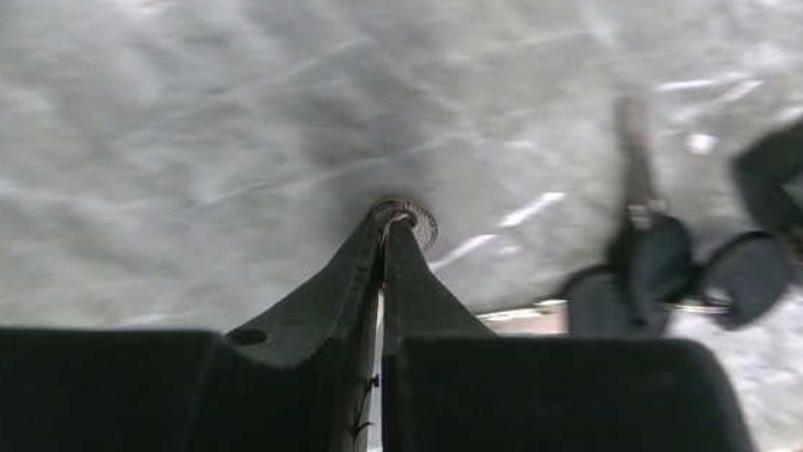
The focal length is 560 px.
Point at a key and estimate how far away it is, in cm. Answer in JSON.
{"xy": [750, 273], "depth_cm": 15.3}
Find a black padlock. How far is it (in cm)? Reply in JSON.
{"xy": [792, 173], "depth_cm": 14.2}
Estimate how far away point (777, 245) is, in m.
0.153
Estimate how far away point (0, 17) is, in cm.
12.1
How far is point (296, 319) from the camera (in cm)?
8.2
